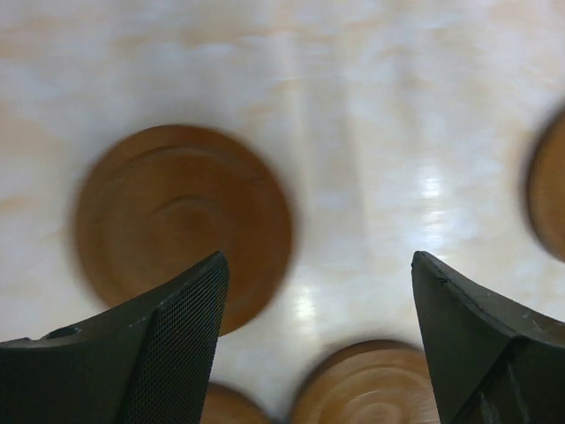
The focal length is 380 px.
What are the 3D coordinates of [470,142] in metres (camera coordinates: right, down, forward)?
(0.106, -0.039, 0.206)

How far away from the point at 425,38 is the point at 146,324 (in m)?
0.193

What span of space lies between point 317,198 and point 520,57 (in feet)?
0.458

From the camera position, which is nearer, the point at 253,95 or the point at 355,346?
the point at 253,95

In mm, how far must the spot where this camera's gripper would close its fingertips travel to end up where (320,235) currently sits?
60

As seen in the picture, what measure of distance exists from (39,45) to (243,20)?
0.308 feet

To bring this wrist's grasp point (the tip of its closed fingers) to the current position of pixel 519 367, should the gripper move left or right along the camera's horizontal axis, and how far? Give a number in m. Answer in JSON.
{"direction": "right", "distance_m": 0.030}

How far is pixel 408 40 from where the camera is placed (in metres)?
0.196

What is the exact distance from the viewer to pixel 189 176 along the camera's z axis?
0.630ft

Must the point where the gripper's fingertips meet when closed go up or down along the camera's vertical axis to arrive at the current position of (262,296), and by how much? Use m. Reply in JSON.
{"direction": "down", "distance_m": 0.025}

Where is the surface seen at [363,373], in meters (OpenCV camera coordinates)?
(0.046, 0.092, 0.212)

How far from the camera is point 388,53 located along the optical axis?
196 mm

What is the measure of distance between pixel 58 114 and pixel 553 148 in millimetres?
261

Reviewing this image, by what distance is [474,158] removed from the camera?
0.682ft

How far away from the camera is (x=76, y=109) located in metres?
0.190

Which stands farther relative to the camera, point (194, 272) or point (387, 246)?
point (387, 246)

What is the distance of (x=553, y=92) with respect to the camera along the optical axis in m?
0.205

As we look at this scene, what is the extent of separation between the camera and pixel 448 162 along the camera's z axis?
207 mm

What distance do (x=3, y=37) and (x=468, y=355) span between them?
227 millimetres

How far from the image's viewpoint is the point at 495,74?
0.661ft

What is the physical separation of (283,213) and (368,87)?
80 mm

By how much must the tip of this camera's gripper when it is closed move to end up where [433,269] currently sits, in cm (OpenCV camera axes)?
(3.4, -0.1, -2.9)

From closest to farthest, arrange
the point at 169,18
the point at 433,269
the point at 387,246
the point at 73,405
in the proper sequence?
the point at 73,405
the point at 433,269
the point at 169,18
the point at 387,246

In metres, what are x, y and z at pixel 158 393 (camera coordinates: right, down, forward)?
(-0.027, 0.040, 0.087)

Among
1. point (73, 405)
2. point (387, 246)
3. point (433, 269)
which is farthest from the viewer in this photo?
point (387, 246)

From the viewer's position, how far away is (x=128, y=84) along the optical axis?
7.48 inches

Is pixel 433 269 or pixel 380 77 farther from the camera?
pixel 380 77
